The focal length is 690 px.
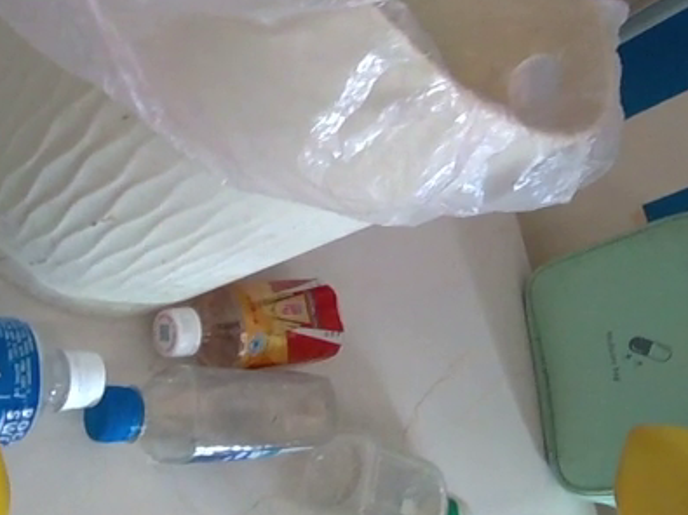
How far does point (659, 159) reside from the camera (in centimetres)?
82.7

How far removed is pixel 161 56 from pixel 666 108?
775mm

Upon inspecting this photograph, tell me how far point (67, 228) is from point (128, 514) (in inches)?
6.99

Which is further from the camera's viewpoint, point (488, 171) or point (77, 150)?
point (77, 150)

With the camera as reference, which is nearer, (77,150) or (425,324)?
(77,150)

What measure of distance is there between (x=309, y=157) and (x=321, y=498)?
1.005 feet

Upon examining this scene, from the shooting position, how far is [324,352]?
481 millimetres

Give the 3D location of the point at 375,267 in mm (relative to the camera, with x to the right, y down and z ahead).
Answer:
(28, 8, 636)

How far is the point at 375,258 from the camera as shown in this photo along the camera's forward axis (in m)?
0.641

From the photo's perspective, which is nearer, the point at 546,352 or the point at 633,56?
the point at 546,352

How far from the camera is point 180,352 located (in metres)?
0.417

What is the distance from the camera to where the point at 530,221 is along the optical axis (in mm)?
909

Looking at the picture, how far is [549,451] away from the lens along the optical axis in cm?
72.8

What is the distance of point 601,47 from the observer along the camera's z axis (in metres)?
0.335

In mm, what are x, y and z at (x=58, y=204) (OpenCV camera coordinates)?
(-133, -25, 309)

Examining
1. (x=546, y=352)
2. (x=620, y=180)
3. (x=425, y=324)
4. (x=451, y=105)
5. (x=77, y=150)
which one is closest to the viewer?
(x=451, y=105)

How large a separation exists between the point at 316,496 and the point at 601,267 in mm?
431

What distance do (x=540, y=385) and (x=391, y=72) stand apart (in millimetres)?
626

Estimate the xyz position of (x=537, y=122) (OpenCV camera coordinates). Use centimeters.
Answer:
(9.0, -6.4, 32.4)

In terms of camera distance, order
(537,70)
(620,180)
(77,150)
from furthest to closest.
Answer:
1. (620,180)
2. (537,70)
3. (77,150)

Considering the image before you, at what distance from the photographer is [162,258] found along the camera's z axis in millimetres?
329

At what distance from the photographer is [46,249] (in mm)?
344

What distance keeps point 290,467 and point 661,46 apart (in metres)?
0.682
